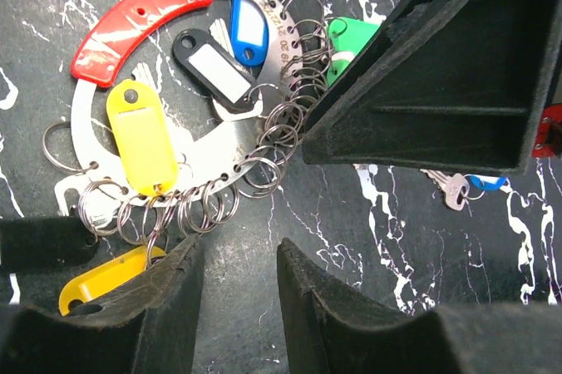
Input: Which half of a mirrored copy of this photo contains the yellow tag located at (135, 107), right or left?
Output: right
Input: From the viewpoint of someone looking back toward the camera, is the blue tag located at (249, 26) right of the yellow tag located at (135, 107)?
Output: no
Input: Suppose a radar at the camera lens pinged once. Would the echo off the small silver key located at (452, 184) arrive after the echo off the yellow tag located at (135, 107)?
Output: yes
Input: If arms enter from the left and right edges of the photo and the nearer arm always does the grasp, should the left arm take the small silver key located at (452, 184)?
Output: no
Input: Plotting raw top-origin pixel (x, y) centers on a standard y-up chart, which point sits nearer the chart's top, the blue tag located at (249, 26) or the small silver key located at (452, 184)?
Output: the small silver key
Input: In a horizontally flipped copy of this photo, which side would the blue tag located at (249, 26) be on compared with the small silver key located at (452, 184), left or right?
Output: right
